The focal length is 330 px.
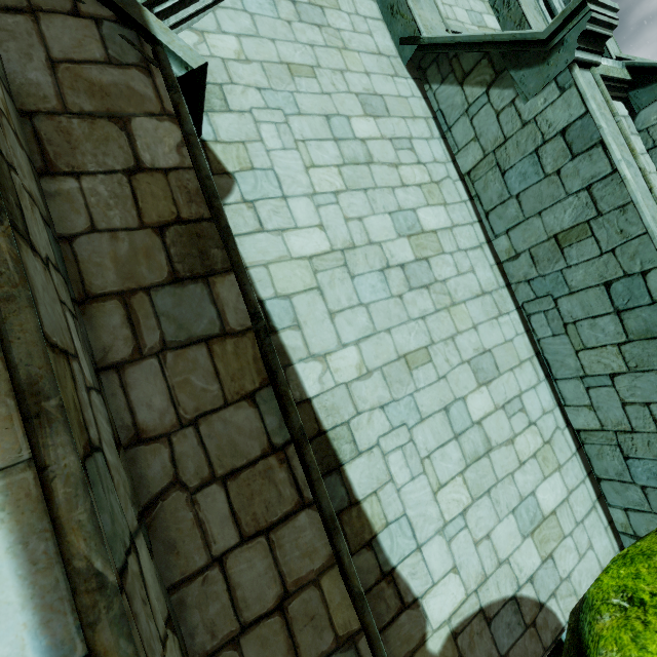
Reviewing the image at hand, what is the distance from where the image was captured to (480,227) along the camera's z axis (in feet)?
15.1

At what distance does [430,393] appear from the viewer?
3.55 m

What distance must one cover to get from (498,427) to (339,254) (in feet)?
8.92

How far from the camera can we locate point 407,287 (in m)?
3.78

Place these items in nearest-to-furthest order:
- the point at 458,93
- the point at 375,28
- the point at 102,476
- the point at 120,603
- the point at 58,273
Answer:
the point at 120,603, the point at 102,476, the point at 58,273, the point at 458,93, the point at 375,28

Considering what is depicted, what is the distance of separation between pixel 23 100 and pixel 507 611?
5.69 meters

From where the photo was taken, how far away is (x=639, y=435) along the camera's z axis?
142 inches

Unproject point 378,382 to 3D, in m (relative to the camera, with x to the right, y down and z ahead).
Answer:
(0.50, 0.54, 3.32)

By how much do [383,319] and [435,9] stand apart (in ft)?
15.4

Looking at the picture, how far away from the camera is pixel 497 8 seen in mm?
6285

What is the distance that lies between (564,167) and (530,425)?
117 inches

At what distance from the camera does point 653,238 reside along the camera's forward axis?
122 inches

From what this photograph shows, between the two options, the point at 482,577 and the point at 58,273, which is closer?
the point at 58,273

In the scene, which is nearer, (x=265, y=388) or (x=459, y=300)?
(x=265, y=388)

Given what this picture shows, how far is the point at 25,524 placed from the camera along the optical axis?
0.81 metres

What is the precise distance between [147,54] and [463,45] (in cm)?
373

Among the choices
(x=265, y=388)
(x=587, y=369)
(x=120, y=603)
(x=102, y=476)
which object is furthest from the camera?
(x=587, y=369)

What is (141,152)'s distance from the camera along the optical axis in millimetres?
2168

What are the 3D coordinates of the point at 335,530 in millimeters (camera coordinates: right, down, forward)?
(42, 1275, 2076)

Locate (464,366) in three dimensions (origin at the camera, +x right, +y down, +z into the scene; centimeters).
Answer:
(159, 45, 384)

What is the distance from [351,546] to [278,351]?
1.79 meters

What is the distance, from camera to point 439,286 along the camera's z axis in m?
3.99

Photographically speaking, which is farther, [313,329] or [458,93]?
[458,93]
